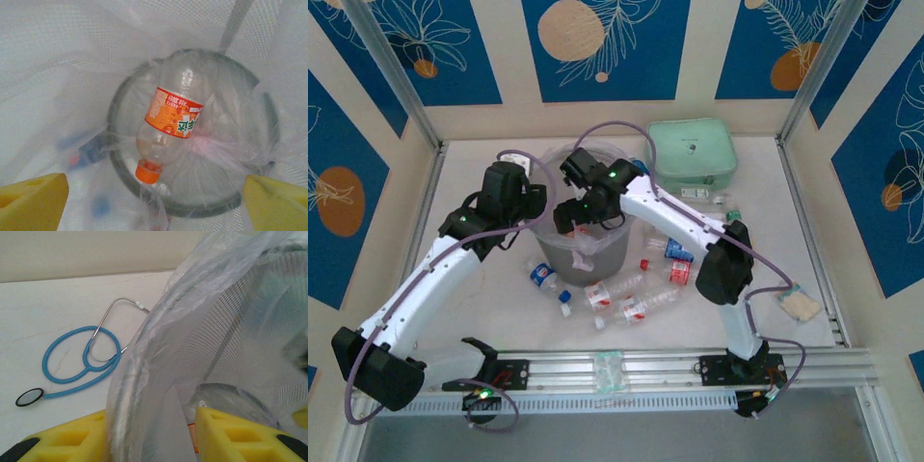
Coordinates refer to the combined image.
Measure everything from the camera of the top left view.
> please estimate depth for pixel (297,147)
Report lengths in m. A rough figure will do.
0.23
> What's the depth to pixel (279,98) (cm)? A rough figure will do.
23
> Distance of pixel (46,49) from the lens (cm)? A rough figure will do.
29
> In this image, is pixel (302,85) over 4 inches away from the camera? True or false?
true
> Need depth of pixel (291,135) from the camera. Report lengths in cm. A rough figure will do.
23
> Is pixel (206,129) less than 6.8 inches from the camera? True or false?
false
